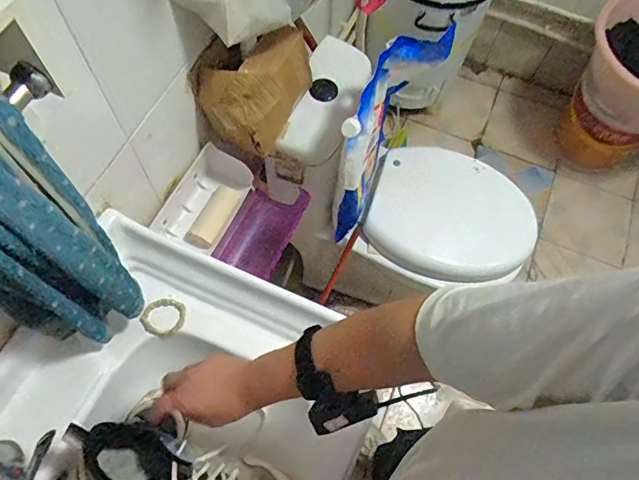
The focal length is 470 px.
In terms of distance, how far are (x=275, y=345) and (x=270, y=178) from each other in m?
0.37

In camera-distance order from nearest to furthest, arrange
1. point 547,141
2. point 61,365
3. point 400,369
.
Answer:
1. point 400,369
2. point 61,365
3. point 547,141

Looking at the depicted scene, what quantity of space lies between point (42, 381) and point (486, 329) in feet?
1.90

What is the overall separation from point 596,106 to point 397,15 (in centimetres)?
65.0

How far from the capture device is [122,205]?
731 mm

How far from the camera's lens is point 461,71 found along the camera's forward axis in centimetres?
173.8

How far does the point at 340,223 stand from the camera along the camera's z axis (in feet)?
3.58

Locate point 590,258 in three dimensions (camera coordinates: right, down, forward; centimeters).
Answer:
(85.0, 5.9, 148.3)

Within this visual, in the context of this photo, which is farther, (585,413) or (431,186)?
(431,186)

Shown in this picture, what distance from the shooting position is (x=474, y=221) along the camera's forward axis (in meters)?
1.28

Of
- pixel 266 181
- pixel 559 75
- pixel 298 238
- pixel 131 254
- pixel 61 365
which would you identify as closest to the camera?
pixel 61 365

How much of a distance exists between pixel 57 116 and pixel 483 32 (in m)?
1.41

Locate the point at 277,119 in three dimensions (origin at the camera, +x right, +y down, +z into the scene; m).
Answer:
(-0.078, -0.221, 0.875)

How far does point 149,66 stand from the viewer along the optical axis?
0.67m

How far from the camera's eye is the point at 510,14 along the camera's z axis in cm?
138.9

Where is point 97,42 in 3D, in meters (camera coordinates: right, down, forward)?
(-0.261, -0.232, 0.558)

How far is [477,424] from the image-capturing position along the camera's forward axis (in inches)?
15.56

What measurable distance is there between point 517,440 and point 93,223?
0.46 metres

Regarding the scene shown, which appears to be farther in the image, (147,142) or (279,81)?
(279,81)

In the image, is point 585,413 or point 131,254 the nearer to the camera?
point 585,413

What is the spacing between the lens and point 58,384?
633 millimetres

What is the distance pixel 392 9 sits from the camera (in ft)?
4.33

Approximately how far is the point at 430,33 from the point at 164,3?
0.91 m
